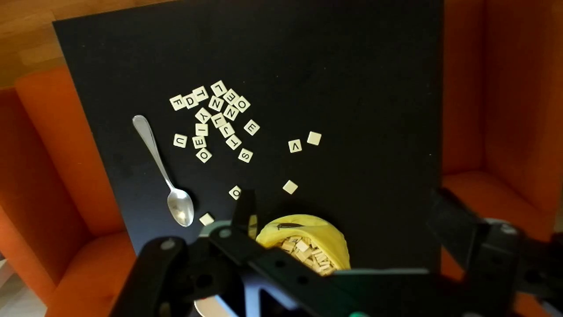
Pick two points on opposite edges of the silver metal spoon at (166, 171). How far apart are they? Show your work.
Real span ≈ 19.7 cm
Edge pixels: (143, 116), (189, 225)
Span in the image = √((189 - 143)² + (225 - 116)²) = 118 px
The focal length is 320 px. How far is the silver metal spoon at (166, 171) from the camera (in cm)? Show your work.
Distance = focal length · real span / span in the image = 320 · 19.7 / 118 = 53.4 cm
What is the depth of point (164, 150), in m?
0.521
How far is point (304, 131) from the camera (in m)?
0.511
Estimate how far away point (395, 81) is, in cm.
48.5
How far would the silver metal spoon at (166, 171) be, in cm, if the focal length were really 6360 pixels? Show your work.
Distance = focal length · real span / span in the image = 6360 · 19.7 / 118 = 1061.8 cm
